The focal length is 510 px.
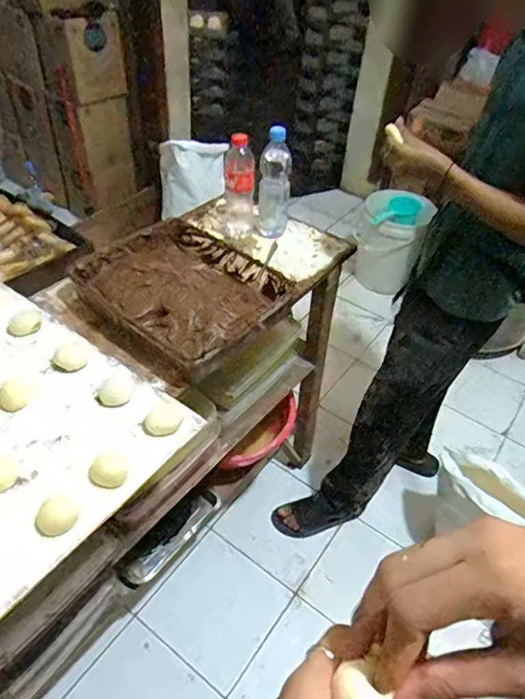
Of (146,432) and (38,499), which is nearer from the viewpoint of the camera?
(38,499)

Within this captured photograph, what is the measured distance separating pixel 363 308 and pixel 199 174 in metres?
1.01

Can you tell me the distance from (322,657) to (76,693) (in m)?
1.22

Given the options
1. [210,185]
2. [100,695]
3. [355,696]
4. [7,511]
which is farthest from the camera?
[210,185]

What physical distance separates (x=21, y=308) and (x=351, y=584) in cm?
106.2

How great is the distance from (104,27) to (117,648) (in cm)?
246.7

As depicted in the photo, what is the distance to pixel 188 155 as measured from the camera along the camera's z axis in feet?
7.80

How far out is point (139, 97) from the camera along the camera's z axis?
247.0 cm

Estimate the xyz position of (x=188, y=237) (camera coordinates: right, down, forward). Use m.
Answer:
(-0.166, -0.250, 1.139)

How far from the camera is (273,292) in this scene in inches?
40.28

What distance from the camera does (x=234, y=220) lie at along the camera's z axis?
124.5cm

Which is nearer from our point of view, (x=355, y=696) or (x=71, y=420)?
(x=355, y=696)

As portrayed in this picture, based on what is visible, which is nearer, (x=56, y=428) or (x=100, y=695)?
(x=56, y=428)

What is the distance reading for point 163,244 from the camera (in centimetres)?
117.0

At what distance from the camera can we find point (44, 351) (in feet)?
2.91

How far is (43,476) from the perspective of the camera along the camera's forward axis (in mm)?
726

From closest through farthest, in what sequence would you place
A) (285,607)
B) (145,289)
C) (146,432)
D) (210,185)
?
(146,432) < (145,289) < (285,607) < (210,185)

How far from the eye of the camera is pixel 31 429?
30.52 inches

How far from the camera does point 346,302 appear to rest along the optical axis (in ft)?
8.20

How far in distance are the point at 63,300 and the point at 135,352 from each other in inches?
8.34

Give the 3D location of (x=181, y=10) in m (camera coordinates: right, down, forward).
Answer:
(-0.366, -1.536, 2.306)

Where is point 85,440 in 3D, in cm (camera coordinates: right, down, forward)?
(-26.7, 13.7, 76.7)

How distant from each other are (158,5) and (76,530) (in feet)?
7.68
